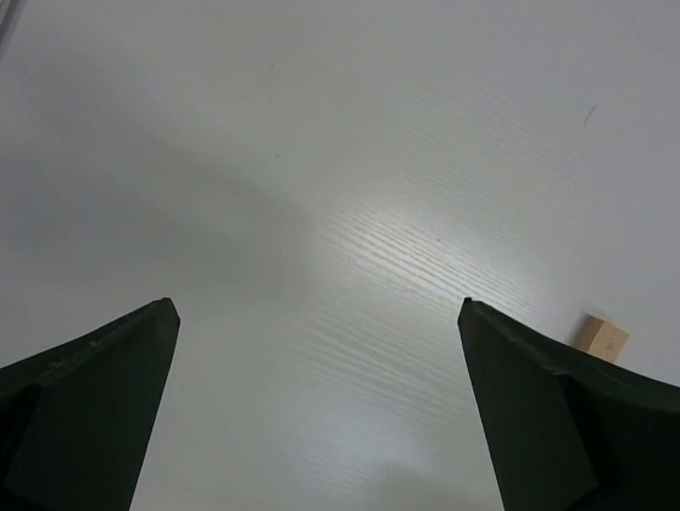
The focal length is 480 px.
Looking through the camera, the point at (350, 27) is about 29.0 centimeters away.
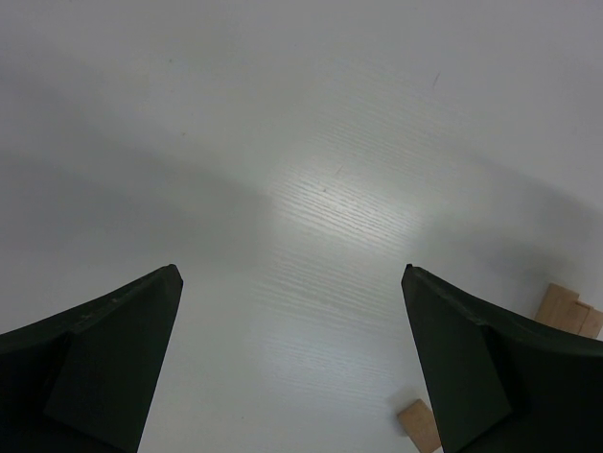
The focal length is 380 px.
Looking through the camera, the point at (102, 16) is about 26.0 centimeters away.
